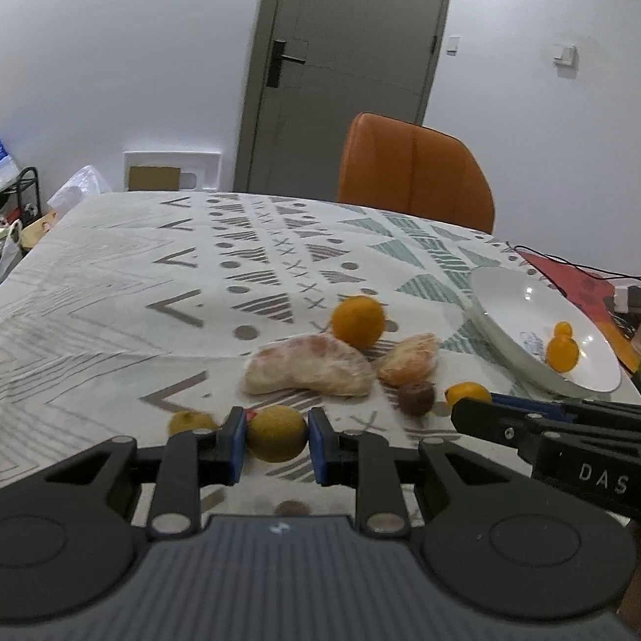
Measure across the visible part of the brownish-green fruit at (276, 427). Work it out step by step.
Real span: about 2.2 cm
Edges: (276, 405), (276, 462)
Apparent span = 462 - 405 = 57 px
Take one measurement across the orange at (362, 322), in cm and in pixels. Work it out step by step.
Real span: about 4.1 cm
Edges: (336, 308), (382, 333)
Apparent span = sqrt((382 - 336)^2 + (333 - 308)^2) = 52 px
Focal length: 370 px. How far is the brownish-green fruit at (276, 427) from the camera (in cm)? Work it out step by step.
Depth = focal length * real span / apparent span = 370 * 2.2 / 57 = 14.3 cm
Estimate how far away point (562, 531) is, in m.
0.045
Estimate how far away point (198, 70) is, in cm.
131.1
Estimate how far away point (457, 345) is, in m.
0.305
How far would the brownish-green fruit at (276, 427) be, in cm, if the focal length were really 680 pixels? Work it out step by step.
Depth = focal length * real span / apparent span = 680 * 2.2 / 57 = 26.2 cm
